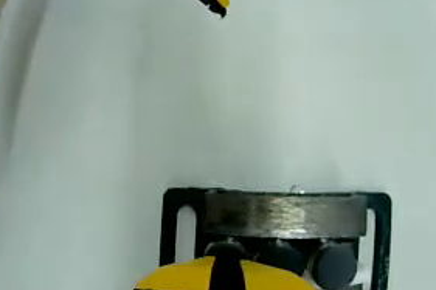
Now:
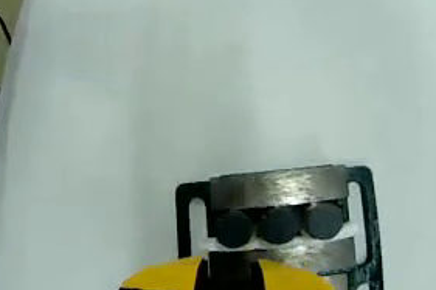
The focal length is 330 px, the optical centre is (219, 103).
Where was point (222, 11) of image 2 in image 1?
out of view
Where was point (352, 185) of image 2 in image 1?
[368, 213]
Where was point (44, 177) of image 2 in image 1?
[26, 163]
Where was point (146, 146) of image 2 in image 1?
[140, 143]
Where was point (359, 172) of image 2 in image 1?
[377, 200]
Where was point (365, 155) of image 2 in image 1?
[384, 182]
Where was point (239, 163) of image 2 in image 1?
[244, 179]
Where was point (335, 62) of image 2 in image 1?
[365, 71]
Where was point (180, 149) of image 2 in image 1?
[178, 151]
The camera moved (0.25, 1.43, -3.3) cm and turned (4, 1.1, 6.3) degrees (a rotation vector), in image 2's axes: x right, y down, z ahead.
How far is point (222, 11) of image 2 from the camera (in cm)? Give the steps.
Same point in image 1: out of view, so can't triangulate
Estimated depth ≈ 27.5 cm
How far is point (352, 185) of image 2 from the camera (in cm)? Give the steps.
Same point in image 1: (368, 213)
Lens distortion: too large to triangulate
Estimated depth ≈ 21.3 cm
